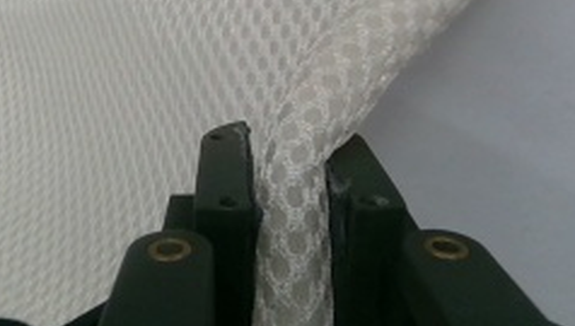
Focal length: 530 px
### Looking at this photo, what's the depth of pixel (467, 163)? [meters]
0.146 m.

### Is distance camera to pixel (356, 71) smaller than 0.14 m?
Yep.

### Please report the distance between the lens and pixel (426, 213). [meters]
0.143 m.

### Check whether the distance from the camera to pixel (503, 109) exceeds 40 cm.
Nope.

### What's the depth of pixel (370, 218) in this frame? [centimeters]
7.9 cm.

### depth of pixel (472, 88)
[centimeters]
15.5 cm.

